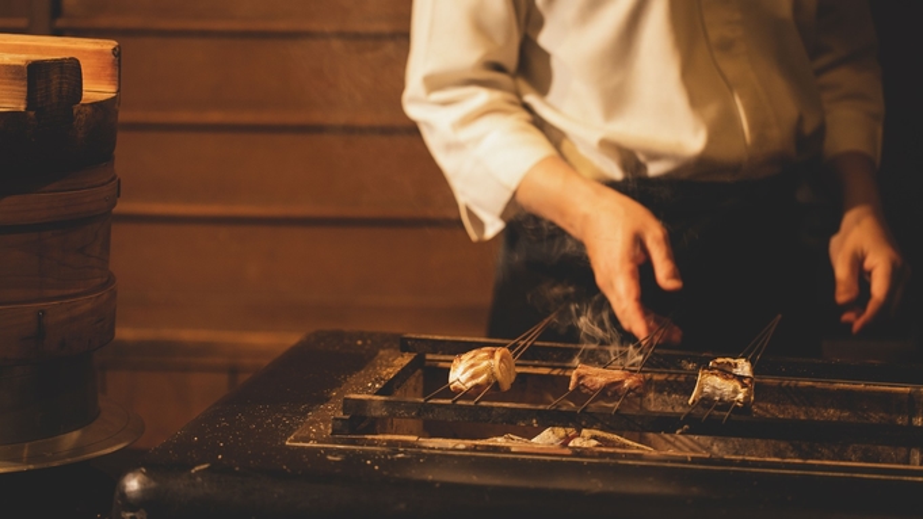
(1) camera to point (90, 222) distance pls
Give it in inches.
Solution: approximately 58.9 inches
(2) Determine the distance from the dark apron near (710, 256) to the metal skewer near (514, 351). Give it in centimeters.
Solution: approximately 35.3 centimeters
